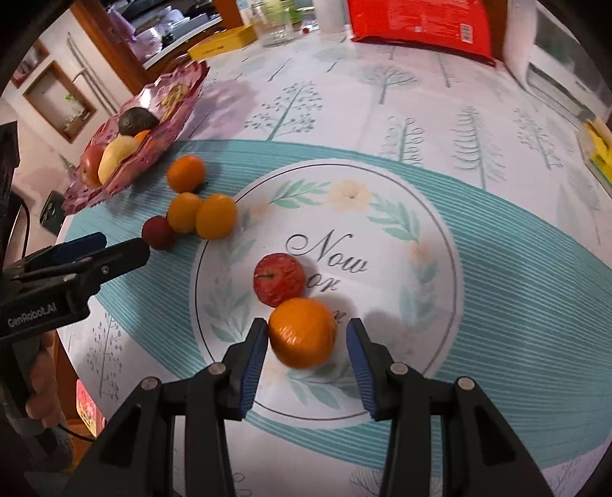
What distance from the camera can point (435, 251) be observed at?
0.479ft

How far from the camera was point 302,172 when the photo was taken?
0.614 ft

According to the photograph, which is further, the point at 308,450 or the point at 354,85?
the point at 354,85

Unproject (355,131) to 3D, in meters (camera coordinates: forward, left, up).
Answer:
(0.194, -0.046, 0.125)

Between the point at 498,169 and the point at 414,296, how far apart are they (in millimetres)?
160

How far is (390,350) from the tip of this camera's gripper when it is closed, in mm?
54

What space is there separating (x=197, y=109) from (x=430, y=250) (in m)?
0.363

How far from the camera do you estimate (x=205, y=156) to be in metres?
0.222

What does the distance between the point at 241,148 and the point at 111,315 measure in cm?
22.8

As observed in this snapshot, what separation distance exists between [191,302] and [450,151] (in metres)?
0.263

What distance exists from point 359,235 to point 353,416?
0.400ft

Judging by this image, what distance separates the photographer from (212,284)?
0.555 ft

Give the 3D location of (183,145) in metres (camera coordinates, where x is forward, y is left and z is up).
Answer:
(0.242, 0.158, 0.150)

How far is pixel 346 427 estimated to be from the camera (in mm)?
121

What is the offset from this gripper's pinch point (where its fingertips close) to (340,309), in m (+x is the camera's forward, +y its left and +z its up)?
(0.018, -0.020, 0.007)

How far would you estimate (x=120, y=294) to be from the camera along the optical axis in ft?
0.617

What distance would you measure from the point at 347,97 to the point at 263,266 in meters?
0.219

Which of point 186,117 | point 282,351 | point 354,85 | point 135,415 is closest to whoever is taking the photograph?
point 135,415

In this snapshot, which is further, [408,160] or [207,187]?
[207,187]

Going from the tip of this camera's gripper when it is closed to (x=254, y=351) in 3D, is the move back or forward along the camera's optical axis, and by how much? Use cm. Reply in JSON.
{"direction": "back", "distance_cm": 3.8}

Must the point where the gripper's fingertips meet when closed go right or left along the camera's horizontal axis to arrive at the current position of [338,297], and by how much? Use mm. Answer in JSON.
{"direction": "right", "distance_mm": 19}

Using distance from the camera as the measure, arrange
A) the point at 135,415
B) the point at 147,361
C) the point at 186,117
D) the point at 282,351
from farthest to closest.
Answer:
the point at 186,117 > the point at 147,361 > the point at 282,351 > the point at 135,415

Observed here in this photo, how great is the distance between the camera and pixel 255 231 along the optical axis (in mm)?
177

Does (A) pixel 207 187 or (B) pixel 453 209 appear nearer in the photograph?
(B) pixel 453 209

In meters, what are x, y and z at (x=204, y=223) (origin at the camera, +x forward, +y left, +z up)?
(0.159, 0.076, 0.029)

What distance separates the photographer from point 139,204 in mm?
224

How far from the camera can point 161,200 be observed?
0.215 m
